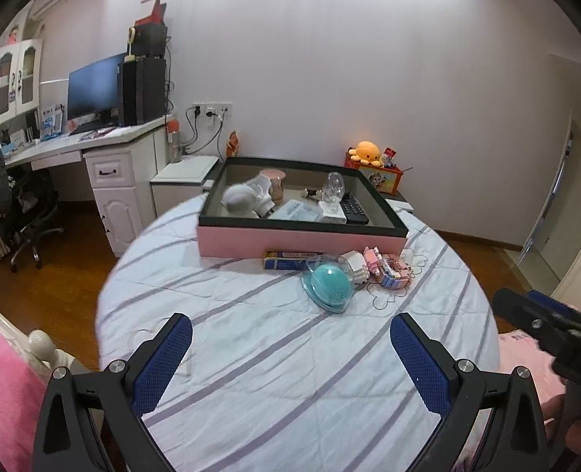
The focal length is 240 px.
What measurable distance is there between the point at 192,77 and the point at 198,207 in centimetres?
122.8

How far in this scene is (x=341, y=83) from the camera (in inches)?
46.99

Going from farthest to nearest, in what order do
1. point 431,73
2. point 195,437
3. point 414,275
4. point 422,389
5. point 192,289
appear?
point 431,73
point 414,275
point 192,289
point 195,437
point 422,389

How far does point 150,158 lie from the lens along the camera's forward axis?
105.8 cm

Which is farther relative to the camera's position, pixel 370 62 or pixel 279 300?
pixel 370 62

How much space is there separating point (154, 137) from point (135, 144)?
206mm

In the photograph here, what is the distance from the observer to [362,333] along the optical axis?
0.758 ft

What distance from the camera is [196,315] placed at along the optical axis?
0.728 ft

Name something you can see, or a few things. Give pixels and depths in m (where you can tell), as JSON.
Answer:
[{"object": "office chair", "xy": [27, 215]}, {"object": "flat blue box", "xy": [283, 260], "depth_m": 0.291}, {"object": "pink cushion", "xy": [3, 387]}, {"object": "round striped table", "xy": [256, 359], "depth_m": 0.193}, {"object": "black remote", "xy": [353, 212], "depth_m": 0.403}, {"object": "monitor", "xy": [97, 91]}]

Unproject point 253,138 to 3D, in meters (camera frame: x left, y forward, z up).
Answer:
(0.227, 1.381, 0.602)

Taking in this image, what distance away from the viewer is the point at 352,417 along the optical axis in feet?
0.506

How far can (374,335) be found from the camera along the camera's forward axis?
22.9 centimetres

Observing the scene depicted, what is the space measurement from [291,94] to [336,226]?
1.249 metres

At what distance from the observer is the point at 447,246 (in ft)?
1.308

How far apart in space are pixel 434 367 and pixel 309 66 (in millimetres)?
1484

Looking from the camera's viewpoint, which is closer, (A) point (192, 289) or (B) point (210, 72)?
(A) point (192, 289)

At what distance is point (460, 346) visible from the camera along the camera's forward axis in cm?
21.5

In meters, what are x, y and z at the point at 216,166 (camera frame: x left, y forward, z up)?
(0.449, 1.368, 0.425)
